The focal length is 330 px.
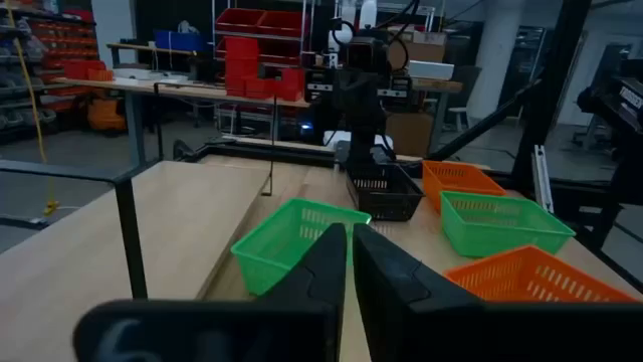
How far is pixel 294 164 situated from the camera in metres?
0.767

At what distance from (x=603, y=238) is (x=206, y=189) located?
874mm

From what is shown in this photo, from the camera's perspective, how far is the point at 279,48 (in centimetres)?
318.2

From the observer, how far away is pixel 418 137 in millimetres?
2515

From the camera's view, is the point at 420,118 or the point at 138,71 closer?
the point at 420,118

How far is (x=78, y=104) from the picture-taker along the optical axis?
161.04 inches

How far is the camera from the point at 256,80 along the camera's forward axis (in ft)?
7.768

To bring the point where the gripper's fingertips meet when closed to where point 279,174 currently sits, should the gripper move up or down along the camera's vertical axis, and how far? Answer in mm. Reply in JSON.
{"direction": "up", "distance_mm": 42}

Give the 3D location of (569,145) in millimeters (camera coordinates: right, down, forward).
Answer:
(3558, -577, 4669)

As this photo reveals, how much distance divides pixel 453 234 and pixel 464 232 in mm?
37

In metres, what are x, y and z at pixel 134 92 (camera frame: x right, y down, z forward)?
(-1.614, -0.792, 2.745)

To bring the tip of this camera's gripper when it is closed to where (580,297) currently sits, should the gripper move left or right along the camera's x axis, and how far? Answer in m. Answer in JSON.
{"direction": "right", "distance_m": 0.260}

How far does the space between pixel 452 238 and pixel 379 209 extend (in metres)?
0.117

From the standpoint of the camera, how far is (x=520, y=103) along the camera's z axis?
2.251 feet

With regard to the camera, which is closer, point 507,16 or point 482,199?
point 482,199

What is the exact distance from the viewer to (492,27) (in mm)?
4132

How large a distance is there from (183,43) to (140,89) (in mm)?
1098

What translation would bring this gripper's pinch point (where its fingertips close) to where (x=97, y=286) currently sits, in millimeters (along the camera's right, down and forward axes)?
(-205, 68, 168)

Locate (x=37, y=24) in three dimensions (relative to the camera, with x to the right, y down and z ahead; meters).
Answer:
(-3.062, -1.716, 3.452)

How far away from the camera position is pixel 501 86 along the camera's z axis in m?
4.331

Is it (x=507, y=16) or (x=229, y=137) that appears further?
(x=507, y=16)

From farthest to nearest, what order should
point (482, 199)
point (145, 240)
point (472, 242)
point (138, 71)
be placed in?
point (138, 71), point (482, 199), point (472, 242), point (145, 240)

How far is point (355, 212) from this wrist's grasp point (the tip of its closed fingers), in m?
0.316

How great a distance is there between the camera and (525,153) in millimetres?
722

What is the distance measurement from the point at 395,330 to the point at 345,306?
29.8 centimetres

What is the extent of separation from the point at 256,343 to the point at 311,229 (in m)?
0.419

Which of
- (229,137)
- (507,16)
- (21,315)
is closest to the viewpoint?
(21,315)
